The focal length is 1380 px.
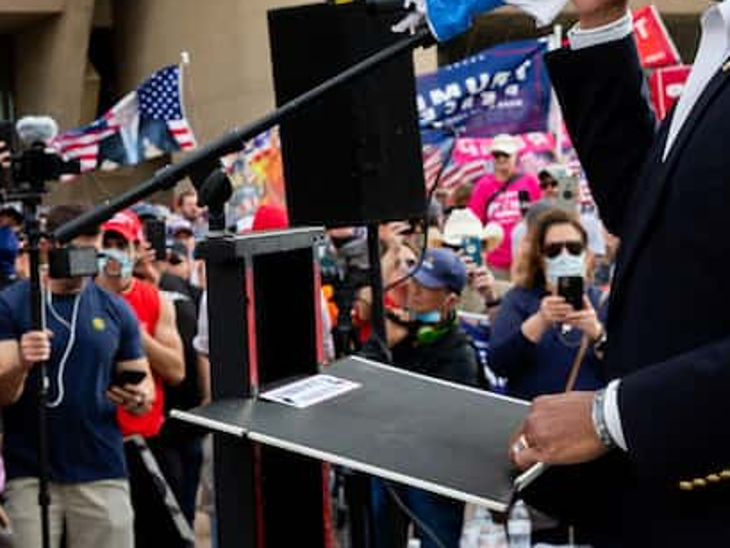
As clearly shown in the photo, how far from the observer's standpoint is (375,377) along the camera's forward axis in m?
2.81

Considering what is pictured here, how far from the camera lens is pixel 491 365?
6.86 meters

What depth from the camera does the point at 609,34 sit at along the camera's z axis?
247 centimetres

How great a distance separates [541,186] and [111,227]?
5.59 m

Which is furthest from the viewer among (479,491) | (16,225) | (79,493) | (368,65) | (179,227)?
(179,227)

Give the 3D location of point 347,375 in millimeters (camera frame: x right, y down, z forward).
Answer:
(-37, 209, 2843)

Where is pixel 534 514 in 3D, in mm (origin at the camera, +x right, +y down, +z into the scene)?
(773, 1099, 6349)

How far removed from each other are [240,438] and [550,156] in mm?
11780

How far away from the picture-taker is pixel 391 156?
4774 millimetres

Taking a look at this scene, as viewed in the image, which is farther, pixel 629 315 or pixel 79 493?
pixel 79 493

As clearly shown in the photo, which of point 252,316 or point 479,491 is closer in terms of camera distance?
point 479,491

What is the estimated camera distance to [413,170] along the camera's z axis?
4.78m

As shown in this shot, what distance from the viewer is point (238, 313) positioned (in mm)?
2654

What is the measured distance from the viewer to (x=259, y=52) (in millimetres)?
26201

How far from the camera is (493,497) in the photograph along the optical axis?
2075 millimetres

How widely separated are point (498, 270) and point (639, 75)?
10.2 meters

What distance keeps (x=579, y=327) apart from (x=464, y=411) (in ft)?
12.6

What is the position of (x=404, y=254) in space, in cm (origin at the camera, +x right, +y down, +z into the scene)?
(23, -11, 800)

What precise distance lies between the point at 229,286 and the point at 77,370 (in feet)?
13.2

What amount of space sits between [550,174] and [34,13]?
20419 millimetres

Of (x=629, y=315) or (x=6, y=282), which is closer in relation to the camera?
(x=629, y=315)

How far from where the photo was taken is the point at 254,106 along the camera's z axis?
85.7 ft

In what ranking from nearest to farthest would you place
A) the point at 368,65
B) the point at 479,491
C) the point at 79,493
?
1. the point at 479,491
2. the point at 368,65
3. the point at 79,493
